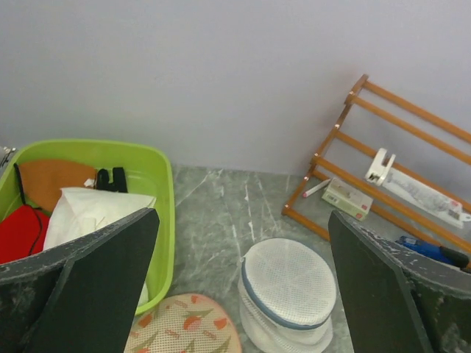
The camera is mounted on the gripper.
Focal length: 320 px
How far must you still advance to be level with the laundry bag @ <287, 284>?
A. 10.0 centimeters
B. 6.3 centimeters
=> A.
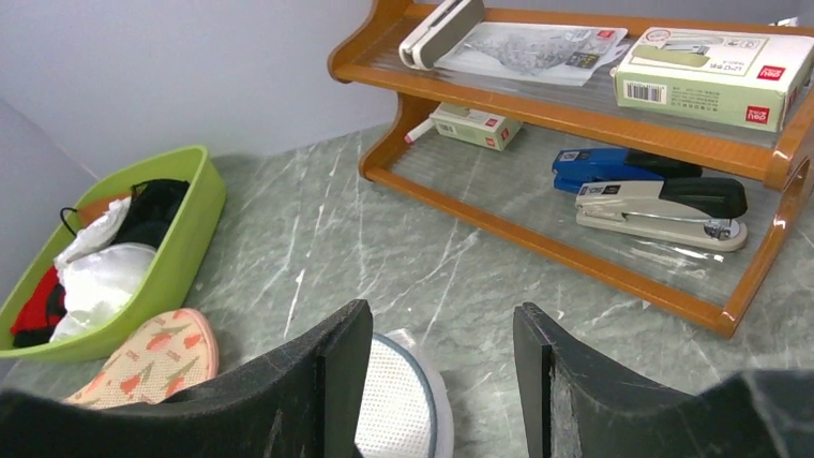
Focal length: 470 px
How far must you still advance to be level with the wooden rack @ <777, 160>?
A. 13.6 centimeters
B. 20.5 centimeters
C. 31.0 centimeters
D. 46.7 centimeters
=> A.
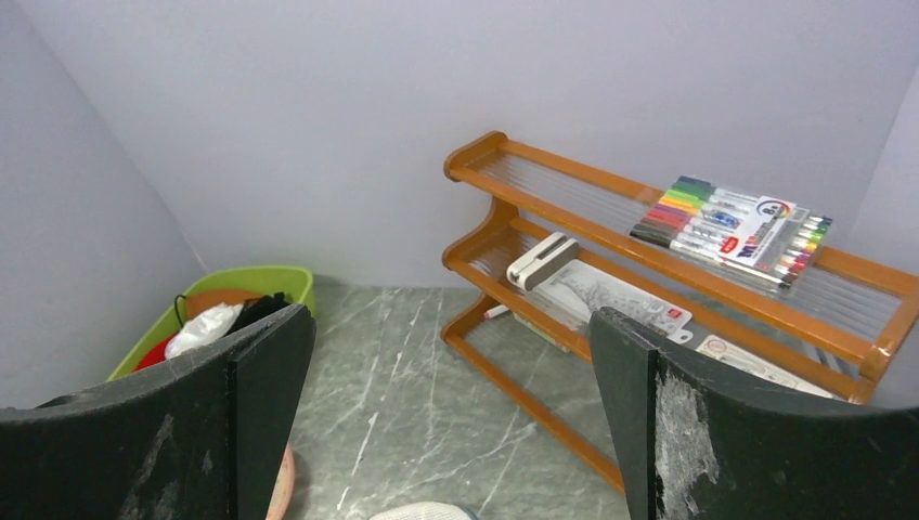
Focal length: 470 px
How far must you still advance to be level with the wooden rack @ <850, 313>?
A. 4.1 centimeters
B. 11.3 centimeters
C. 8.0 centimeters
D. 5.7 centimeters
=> B.
